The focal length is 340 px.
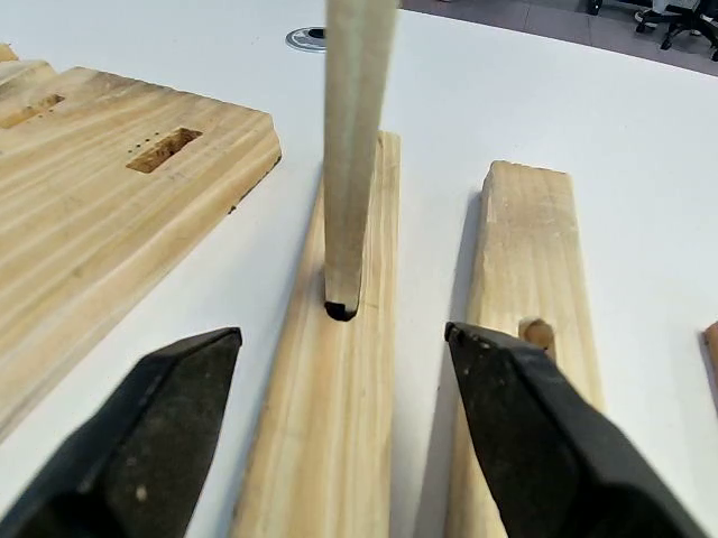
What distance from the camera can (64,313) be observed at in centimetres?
10.8

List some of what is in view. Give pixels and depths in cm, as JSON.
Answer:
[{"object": "leg", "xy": [338, 450], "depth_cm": 9.0}, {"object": "seat board", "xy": [102, 191], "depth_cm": 13.7}]

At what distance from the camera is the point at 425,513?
93 mm

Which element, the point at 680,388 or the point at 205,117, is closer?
the point at 680,388

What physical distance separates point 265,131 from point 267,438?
0.148 meters

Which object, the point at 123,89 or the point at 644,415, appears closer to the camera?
the point at 644,415

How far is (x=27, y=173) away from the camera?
0.466 feet

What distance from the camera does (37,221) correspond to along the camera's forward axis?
0.125m

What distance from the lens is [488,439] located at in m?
0.075

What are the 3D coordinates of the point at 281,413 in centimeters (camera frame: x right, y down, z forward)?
(-2.0, 3.2, 9.5)

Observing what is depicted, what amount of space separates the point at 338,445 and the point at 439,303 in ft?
0.223

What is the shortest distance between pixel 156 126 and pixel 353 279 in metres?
0.140

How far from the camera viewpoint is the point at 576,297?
123mm

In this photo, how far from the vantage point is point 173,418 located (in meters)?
0.064

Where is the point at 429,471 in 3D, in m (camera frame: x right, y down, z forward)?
(0.022, 0.050, 0.099)

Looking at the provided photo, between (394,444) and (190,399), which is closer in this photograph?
(190,399)

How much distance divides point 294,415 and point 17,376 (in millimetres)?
85

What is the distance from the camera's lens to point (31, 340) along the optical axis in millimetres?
101
